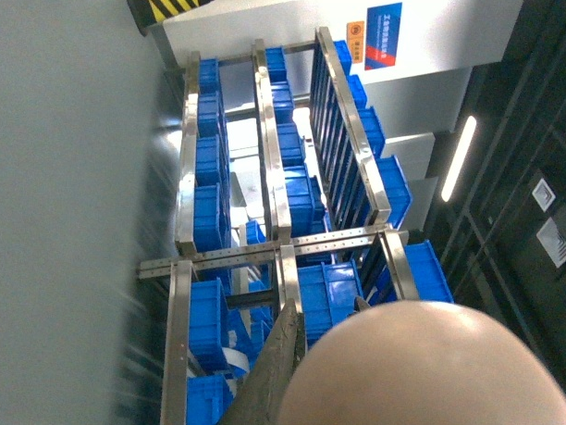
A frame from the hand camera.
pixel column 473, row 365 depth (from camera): 2.7 in
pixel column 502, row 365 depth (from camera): 2.7 in
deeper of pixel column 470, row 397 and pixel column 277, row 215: pixel column 277, row 215
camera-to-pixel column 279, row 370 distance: 3.2 in
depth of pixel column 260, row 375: 3.1 in
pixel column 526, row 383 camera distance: 2.6 in
